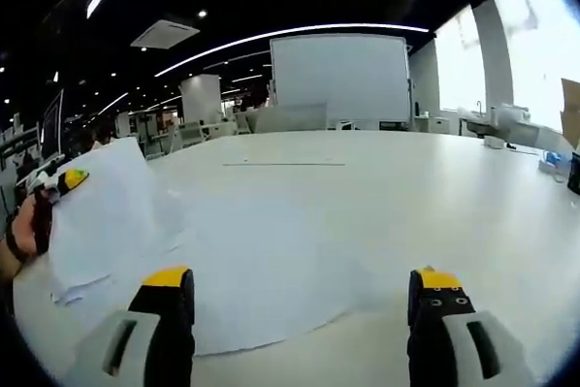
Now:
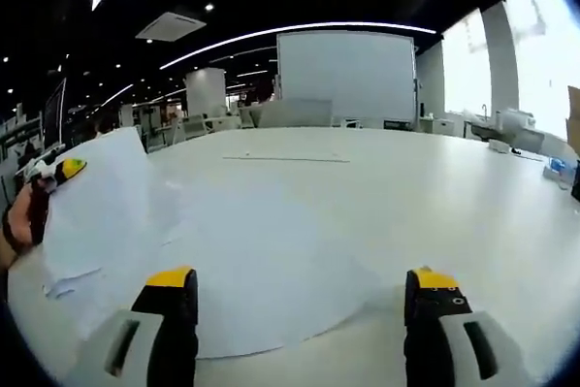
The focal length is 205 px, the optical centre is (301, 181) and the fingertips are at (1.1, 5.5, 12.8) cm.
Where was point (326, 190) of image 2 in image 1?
[324, 193]
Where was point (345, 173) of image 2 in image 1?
[342, 175]
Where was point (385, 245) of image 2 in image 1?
[382, 246]
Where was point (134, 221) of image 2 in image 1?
[137, 229]
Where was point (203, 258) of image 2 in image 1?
[205, 262]
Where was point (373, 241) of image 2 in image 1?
[371, 241]
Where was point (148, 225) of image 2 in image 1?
[151, 232]
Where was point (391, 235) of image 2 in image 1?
[388, 235]
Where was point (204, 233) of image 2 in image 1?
[206, 239]
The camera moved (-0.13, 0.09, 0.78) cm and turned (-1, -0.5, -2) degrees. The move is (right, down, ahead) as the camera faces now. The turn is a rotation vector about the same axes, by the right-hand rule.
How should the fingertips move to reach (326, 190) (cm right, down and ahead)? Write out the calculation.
In image 1: (324, 193)
Lens distortion: small
Corrected for the turn = (324, 193) rotated by (1, 0.5, 2) degrees = (325, 190)
Disparity in x = 325 − 326 = -1 px, too small to triangulate
Estimated depth ≈ 27.1 cm
Right of the camera = (x − centre x) × depth ÷ focal length = (326 − 301) × 27.1 ÷ 205 = 3.3 cm
Down from the camera = (y − centre y) × depth ÷ focal length = (190 − 181) × 27.1 ÷ 205 = 1.2 cm
From the fingertips = (right, down, depth) − fingertips = (3.3, 1.2, 27.1) − (1.1, 5.5, 12.8) = (2.2, -4.3, 14.3) cm
Is that point where the fingertips would close? no
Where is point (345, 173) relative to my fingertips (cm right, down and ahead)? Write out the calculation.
In image 1: (342, 175)
Lens distortion: small
Corrected for the turn = (342, 175) rotated by (1, 0.5, 2) degrees = (344, 173)
Disparity in x = 344 − 345 = -1 px, too small to triangulate
Estimated depth ≈ 33.2 cm
Right of the camera ≈ 7.3 cm
Down from the camera ≈ -1.3 cm
From the fingertips = (right, down, depth) − fingertips = (7.3, -1.3, 33.2) − (1.1, 5.5, 12.8) = (6.2, -6.8, 20.4) cm
Is that point where the fingertips would close? no
